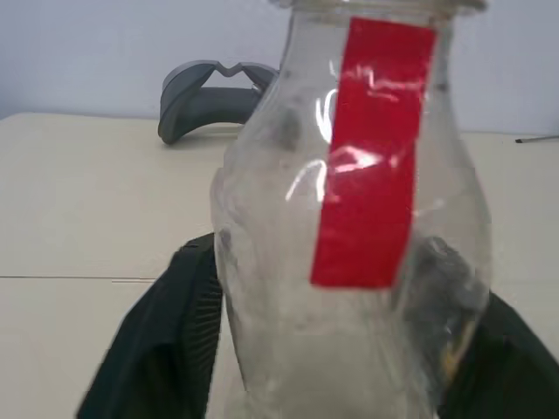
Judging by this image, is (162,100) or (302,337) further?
(162,100)

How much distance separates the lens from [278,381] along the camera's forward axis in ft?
0.292

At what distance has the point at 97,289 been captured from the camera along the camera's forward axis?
0.608 feet

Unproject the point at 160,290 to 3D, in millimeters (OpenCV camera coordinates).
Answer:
(-24, 16, 69)

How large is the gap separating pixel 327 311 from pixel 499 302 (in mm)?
39

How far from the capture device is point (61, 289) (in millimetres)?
184

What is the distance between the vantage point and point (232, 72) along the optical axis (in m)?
0.404

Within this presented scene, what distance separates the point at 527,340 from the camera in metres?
0.067

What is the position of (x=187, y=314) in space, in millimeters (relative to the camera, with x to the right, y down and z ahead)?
(-17, 19, 64)

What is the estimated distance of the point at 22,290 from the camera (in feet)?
0.594

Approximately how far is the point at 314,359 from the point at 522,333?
4.4cm

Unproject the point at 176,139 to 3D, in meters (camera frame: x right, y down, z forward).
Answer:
(-0.123, -0.087, 0.412)

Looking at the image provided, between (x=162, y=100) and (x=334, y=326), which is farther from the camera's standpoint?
(x=162, y=100)

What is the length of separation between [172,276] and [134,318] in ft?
0.038

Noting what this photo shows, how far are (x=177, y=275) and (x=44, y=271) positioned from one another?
16.8cm

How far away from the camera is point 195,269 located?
0.245ft

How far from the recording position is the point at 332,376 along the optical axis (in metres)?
0.083

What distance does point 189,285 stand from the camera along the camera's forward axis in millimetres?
70

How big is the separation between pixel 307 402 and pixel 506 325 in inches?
1.97
